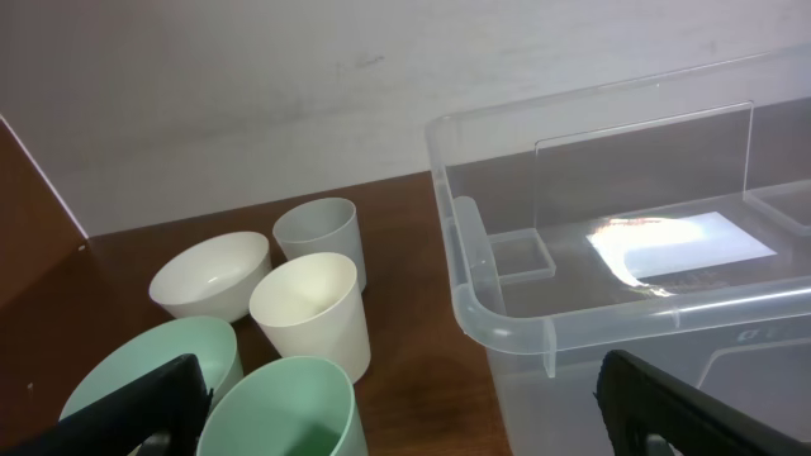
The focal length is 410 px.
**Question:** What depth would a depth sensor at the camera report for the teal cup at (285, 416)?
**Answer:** 23.7 cm

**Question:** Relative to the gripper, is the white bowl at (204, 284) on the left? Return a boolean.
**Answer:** true

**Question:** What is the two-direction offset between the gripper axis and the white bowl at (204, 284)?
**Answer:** left: 22.3 cm and down: 18.0 cm

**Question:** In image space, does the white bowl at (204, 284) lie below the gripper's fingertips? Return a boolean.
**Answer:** false

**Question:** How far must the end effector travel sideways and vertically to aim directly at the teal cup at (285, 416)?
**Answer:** left: 7.0 cm and down: 12.9 cm

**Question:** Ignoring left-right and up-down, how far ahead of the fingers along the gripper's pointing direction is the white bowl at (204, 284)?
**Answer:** 30.6 cm

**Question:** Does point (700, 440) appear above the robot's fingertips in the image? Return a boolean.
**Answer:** false

